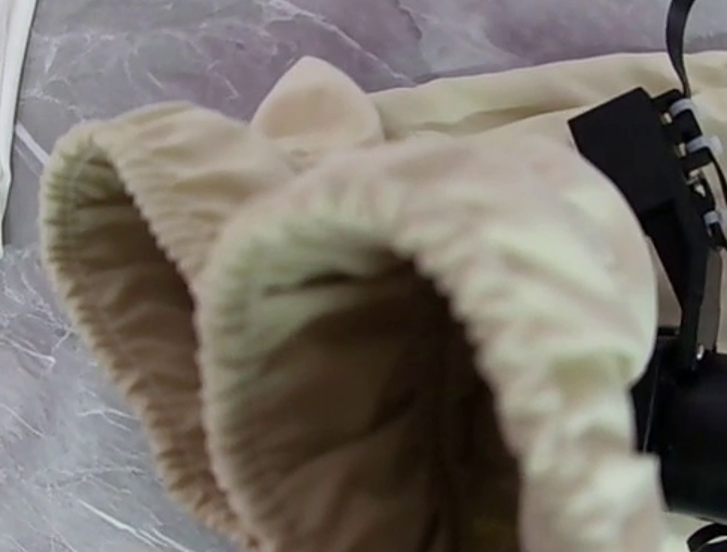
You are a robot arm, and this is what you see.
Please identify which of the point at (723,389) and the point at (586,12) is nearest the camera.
The point at (723,389) is nearer the lens.

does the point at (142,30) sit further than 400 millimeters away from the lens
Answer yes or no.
no

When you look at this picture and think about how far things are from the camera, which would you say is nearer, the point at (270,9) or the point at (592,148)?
The point at (592,148) is the nearer one.

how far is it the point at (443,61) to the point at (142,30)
They're about 148 millimeters apart.

